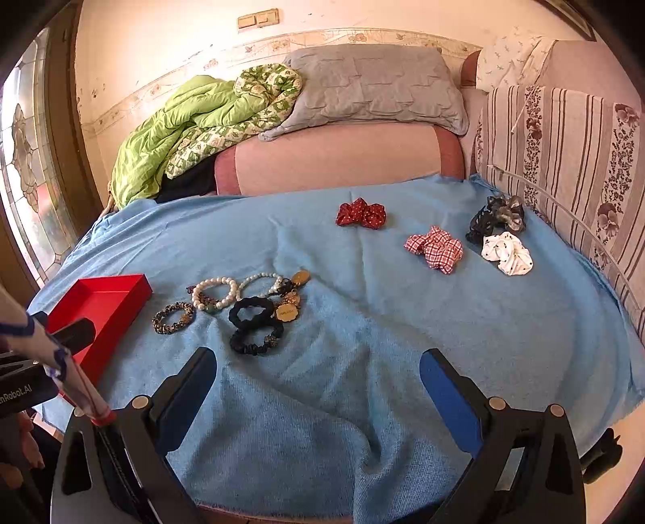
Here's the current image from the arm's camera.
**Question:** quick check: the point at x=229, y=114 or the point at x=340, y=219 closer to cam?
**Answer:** the point at x=340, y=219

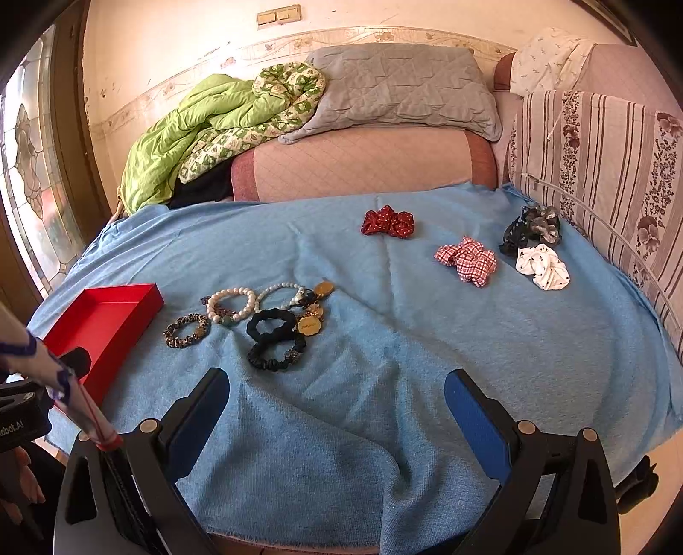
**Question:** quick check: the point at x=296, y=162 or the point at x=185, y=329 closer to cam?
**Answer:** the point at x=185, y=329

